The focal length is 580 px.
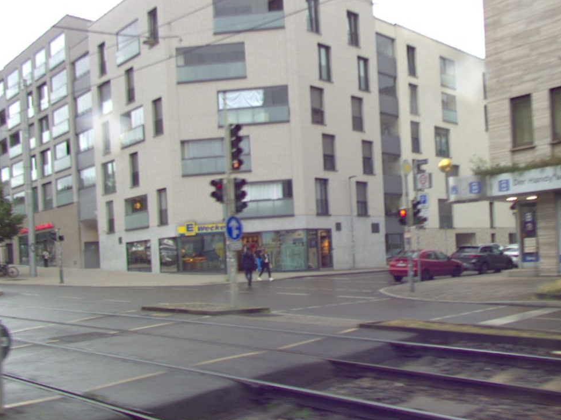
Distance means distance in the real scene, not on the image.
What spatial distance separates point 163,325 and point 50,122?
46495 millimetres

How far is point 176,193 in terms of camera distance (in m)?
37.3

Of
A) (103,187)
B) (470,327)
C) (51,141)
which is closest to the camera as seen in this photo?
(470,327)

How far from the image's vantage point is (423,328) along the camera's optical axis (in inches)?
336

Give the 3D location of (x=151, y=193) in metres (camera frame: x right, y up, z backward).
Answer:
(-8.51, 1.00, -39.37)

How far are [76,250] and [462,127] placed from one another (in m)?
33.7

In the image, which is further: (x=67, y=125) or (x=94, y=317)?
(x=67, y=125)

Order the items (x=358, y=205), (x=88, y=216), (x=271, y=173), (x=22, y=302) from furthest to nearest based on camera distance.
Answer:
1. (x=88, y=216)
2. (x=358, y=205)
3. (x=271, y=173)
4. (x=22, y=302)

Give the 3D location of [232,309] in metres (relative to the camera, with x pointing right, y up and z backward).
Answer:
(-0.99, -2.03, -12.19)

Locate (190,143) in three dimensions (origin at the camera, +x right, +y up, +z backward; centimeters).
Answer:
(-562, 404, -3751)

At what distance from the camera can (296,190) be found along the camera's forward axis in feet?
118

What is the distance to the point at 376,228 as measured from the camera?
4015 centimetres

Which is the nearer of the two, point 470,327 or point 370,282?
point 470,327

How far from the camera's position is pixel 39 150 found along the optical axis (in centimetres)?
5454

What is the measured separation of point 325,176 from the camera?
123 feet

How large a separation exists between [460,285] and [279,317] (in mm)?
8845

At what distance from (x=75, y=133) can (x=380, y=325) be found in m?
44.7

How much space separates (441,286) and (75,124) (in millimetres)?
39011

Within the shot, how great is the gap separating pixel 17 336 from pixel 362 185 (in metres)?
31.8

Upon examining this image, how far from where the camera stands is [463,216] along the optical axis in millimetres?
47788

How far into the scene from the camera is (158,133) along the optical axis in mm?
38664

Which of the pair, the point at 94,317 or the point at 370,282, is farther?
the point at 370,282

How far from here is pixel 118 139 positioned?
42.9 m
